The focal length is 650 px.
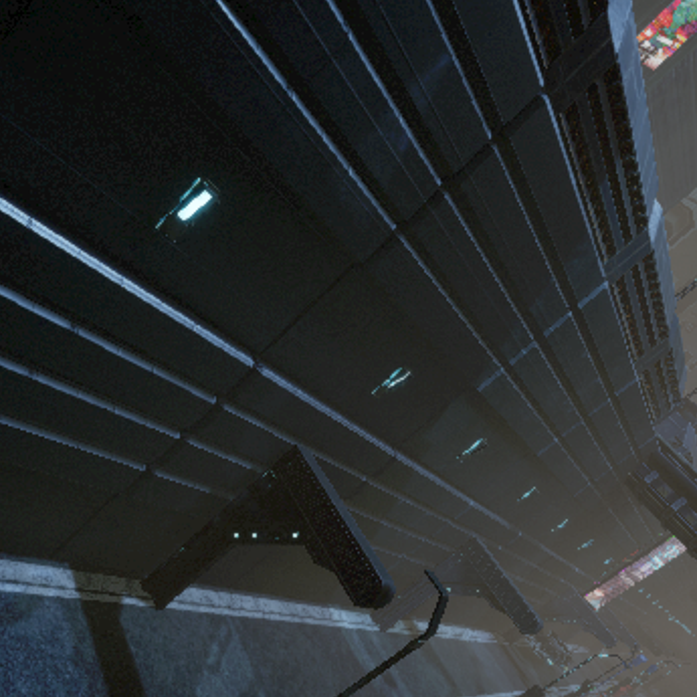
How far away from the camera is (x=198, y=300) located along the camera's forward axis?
9774 mm

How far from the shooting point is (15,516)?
34.7 ft

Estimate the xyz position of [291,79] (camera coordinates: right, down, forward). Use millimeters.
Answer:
(-754, -3213, 8410)

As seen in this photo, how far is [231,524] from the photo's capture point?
13240mm

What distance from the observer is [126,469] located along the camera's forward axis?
11.0 m

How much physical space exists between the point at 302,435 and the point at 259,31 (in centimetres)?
766

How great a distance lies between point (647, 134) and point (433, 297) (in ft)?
18.3

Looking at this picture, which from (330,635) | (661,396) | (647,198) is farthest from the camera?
(661,396)

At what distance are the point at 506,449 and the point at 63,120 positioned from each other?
51.3ft

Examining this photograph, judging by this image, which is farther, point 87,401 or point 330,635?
point 330,635

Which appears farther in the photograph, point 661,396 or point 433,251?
point 661,396

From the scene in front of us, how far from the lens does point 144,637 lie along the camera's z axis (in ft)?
40.8

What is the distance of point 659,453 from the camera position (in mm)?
26093

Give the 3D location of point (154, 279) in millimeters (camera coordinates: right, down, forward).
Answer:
(-2780, -943, 9106)

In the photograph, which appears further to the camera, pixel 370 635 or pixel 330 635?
pixel 370 635

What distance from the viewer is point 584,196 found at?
13.6 meters

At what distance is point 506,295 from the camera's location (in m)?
13.7

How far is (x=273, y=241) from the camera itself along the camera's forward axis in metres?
9.85

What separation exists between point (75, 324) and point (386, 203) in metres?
4.98

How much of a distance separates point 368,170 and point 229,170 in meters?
2.09

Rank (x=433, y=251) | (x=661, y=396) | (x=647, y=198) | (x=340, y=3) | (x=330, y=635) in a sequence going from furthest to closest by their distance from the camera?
(x=661, y=396)
(x=330, y=635)
(x=647, y=198)
(x=433, y=251)
(x=340, y=3)

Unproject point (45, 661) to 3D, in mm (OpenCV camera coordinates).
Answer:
(-5209, 5383, 9937)

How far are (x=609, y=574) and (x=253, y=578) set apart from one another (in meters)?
31.8
